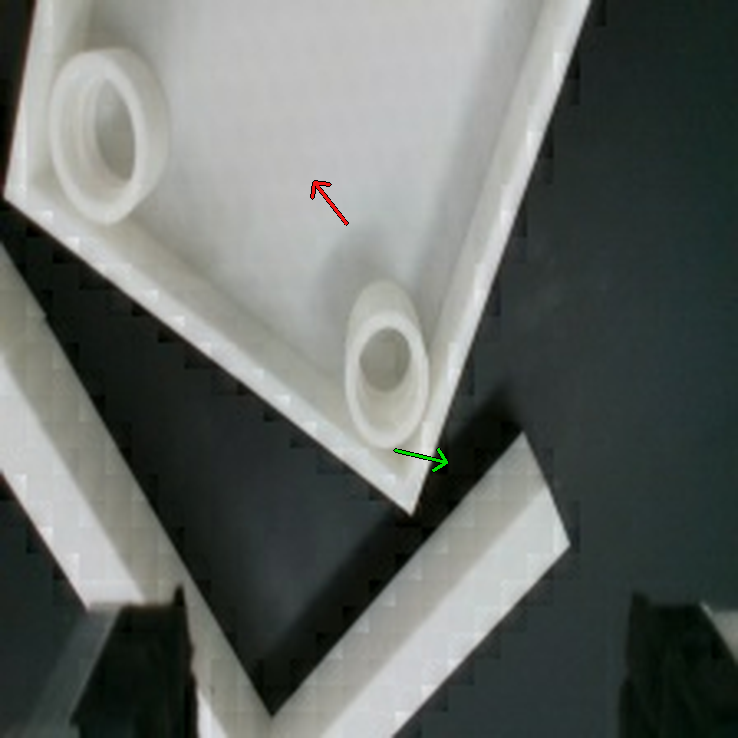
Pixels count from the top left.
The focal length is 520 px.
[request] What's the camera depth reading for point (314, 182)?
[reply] around 21.5 cm
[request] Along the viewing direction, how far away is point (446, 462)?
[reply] around 24.7 cm
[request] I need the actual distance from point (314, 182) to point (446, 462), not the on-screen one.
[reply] around 9.6 cm
